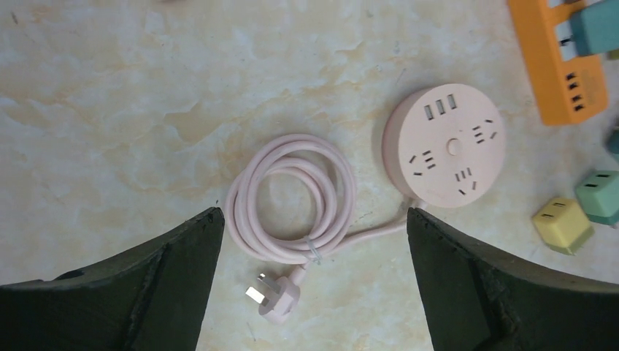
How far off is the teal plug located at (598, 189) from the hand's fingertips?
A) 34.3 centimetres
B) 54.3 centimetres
A)
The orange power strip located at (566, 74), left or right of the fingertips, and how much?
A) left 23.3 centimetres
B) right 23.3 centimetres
B)
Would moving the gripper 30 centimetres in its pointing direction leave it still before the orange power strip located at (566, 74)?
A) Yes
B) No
B)
